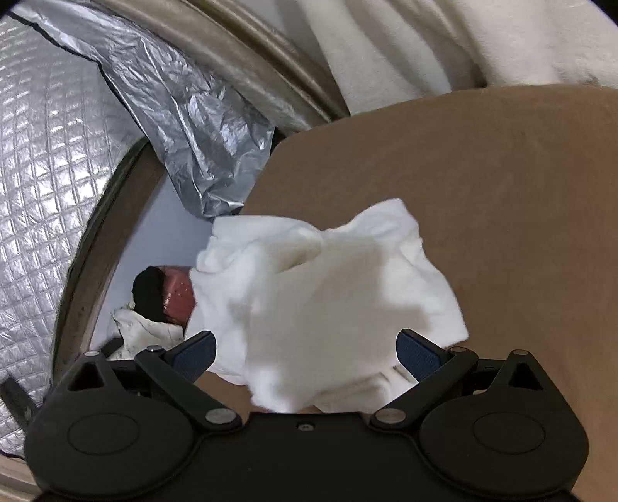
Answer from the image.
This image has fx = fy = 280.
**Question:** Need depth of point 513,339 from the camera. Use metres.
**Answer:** 0.211

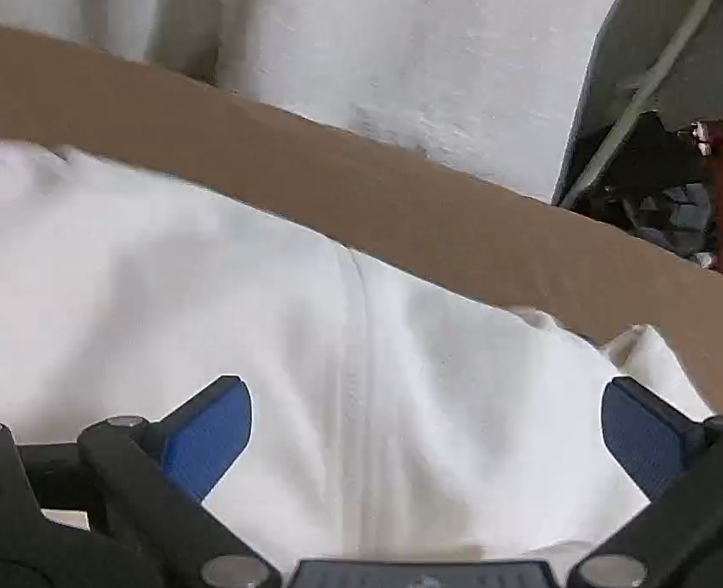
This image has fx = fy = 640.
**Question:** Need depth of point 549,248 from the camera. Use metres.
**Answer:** 0.544

